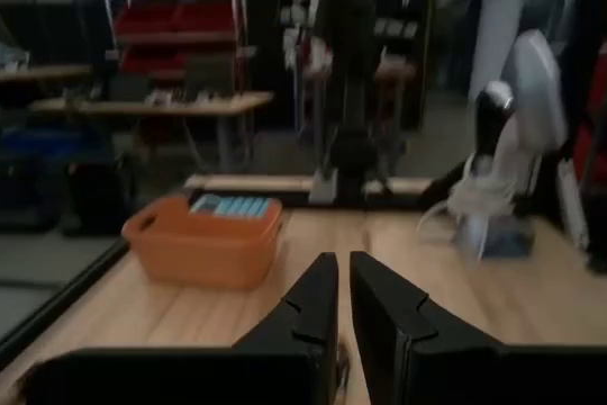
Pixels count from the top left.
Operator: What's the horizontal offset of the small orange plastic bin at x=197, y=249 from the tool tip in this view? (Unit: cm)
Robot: 15.0 cm to the left
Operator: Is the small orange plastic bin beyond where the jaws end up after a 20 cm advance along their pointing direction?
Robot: Yes
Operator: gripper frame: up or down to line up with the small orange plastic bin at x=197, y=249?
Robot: Down
